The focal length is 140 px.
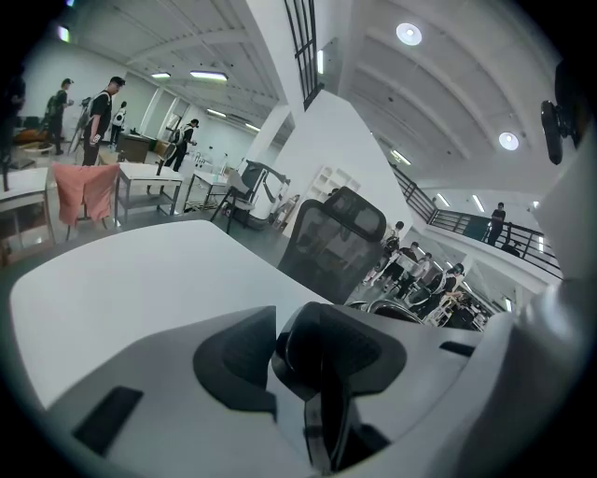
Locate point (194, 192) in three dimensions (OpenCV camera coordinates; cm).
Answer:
(-258.7, -106.2, 306.4)

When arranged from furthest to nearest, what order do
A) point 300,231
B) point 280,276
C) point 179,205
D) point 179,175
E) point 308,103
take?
point 308,103, point 179,205, point 179,175, point 300,231, point 280,276

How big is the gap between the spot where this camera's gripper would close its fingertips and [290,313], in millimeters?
282

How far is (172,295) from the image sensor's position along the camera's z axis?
0.704 ft

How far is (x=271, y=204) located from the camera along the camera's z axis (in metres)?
2.476

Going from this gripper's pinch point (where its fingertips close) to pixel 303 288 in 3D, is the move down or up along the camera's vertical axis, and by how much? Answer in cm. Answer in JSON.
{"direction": "down", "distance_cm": 13.2}

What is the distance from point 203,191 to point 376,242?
4270 mm

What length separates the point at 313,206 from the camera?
705 mm

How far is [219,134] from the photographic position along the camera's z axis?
5128 millimetres

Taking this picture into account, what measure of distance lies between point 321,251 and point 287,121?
386.2 centimetres

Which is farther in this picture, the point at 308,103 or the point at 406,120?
the point at 406,120

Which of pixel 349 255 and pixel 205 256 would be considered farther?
pixel 349 255

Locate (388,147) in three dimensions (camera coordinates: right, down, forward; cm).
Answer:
(490.2, -467.1, 604.4)

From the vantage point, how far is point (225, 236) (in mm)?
478

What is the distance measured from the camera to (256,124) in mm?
4778

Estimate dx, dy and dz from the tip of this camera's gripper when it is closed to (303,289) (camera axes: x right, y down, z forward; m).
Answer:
(0.016, 0.134, 0.349)

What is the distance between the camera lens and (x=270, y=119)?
2.346 metres

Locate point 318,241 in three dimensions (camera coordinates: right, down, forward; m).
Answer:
(0.113, 0.035, 0.719)

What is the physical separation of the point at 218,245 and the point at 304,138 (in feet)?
12.163

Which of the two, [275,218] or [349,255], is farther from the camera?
[275,218]

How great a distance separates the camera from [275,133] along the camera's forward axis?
8.383 feet

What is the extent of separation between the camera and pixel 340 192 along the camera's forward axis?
656mm

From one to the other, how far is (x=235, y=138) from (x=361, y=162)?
209.72 inches

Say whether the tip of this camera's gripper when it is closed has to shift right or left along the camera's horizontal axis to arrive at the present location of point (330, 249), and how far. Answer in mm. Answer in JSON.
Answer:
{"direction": "right", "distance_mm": 171}

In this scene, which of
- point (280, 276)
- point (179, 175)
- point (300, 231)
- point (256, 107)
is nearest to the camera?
point (280, 276)

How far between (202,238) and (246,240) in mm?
1749

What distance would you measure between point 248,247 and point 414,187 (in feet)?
20.825
